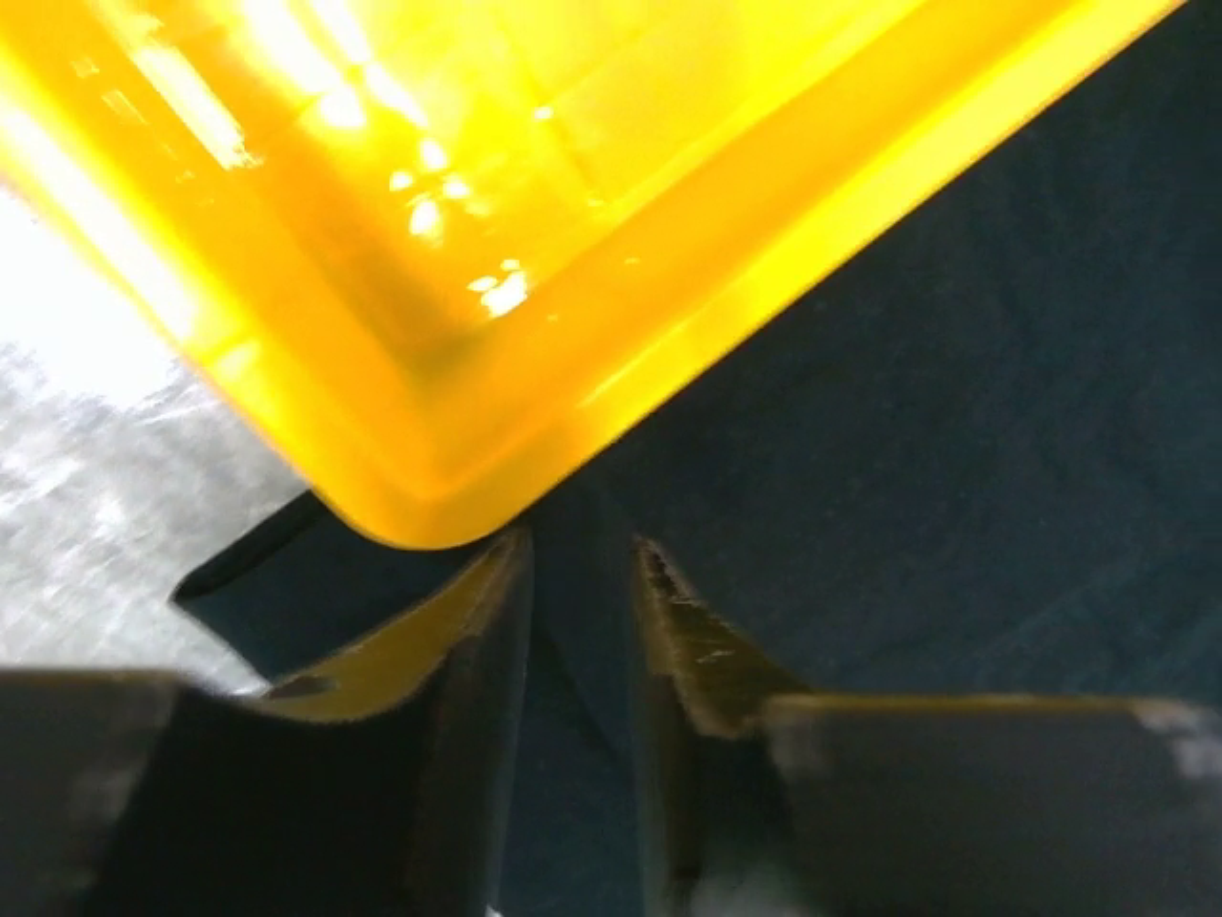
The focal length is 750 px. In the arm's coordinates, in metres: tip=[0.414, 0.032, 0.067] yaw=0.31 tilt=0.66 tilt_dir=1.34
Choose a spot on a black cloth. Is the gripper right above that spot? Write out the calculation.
Black cloth: at (944, 482)
Spot straight below the gripper: (514, 471)
Offset right in the picture ~ 0.142 m
Offset up in the picture ~ -0.019 m
Picture right, in the arm's axes = (cos(yaw), sin(yaw)) = (cos(0.31), sin(0.31)) = (0.952, 0.305)
Picture up, in the arm's axes = (-sin(yaw), cos(yaw)) = (-0.305, 0.952)
Move = offset right * picture right + offset up * picture up = 0.142 * (0.952, 0.305) + (-0.019) * (-0.305, 0.952) = (0.141, 0.025) m
New position = tip + move = (0.414, 0.032) + (0.141, 0.025) = (0.555, 0.057) m
Distance to move = sqrt(0.141**2 + 0.025**2) = 0.143 m
Lined up (within 0.02 m)? 0.143 >= 0.02, so no
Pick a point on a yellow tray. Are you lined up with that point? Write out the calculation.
Yellow tray: at (447, 234)
Spot straight below the gripper: (514, 471)
Offset right in the picture ~ -0.014 m
Offset up in the picture ~ 0.059 m
Picture right, in the arm's axes = (cos(yaw), sin(yaw)) = (cos(0.31), sin(0.31)) = (0.952, 0.305)
Picture up, in the arm's axes = (-sin(yaw), cos(yaw)) = (-0.305, 0.952)
Move = offset right * picture right + offset up * picture up = -0.014 * (0.952, 0.305) + 0.059 * (-0.305, 0.952) = (-0.031, 0.052) m
New position = tip + move = (0.414, 0.032) + (-0.031, 0.052) = (0.383, 0.084) m
Distance to move = sqrt((-0.031)**2 + 0.052**2) = 0.061 m
Lined up (within 0.02 m)? 0.061 >= 0.02, so no
